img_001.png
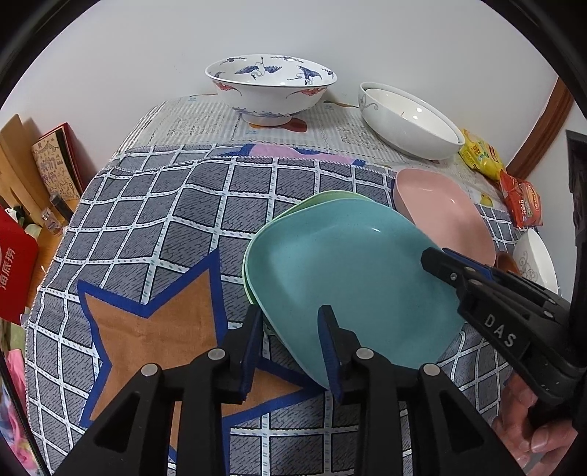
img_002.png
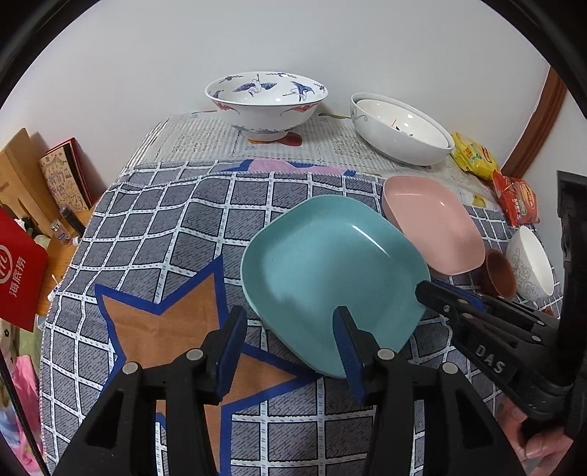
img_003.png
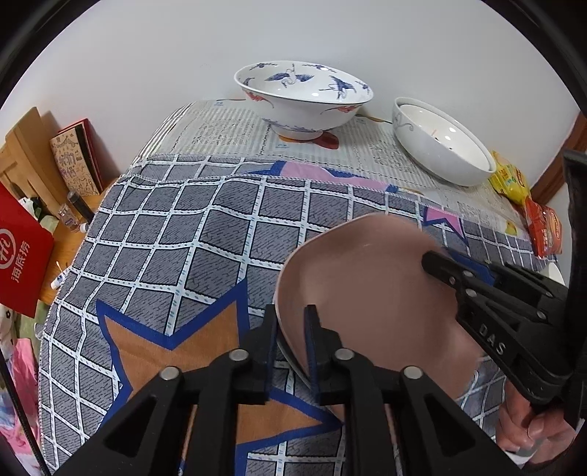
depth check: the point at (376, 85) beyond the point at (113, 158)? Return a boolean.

false

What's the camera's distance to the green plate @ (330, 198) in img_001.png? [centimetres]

18.4 cm

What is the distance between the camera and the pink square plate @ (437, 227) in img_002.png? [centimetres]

24.3 cm

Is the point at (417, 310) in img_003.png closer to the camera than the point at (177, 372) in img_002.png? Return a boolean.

false

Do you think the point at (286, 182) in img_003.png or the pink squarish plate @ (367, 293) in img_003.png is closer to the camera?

the pink squarish plate @ (367, 293) in img_003.png

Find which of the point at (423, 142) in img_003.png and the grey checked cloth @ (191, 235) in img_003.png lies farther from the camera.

the point at (423, 142) in img_003.png

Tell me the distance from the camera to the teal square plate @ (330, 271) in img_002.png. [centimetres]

18.4 cm

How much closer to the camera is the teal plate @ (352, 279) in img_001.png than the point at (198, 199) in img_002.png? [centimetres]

5.4 cm

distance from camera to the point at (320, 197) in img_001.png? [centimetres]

18.3 cm

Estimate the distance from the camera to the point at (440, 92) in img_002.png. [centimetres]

31.6 cm

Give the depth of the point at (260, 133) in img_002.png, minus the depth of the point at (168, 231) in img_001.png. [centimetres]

13.7 cm

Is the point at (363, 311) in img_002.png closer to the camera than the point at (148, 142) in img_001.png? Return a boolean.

true

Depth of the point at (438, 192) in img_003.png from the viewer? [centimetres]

24.8 cm

